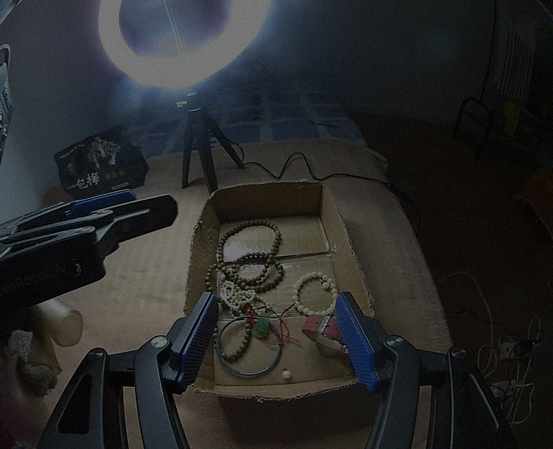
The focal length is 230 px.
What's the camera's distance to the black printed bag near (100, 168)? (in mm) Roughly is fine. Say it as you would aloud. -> four hundred eight millimetres
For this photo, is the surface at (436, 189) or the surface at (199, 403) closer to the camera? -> the surface at (199, 403)
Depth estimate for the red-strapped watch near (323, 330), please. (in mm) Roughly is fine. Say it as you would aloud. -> one hundred eighty-nine millimetres
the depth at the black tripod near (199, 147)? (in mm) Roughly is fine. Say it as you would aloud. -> three hundred forty-three millimetres
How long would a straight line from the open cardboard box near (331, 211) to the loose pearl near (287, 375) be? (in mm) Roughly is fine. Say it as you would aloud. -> two hundred ten millimetres
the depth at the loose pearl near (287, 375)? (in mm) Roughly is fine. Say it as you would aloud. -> two hundred five millimetres
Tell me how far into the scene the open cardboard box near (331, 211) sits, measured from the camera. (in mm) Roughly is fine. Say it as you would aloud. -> three hundred four millimetres
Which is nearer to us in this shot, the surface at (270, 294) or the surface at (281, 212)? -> the surface at (270, 294)
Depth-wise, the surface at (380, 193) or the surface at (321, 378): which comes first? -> the surface at (321, 378)
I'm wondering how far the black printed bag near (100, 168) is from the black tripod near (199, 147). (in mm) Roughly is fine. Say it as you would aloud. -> two hundred eighty-five millimetres
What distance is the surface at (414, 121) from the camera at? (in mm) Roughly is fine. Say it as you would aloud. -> one thousand four hundred forty millimetres
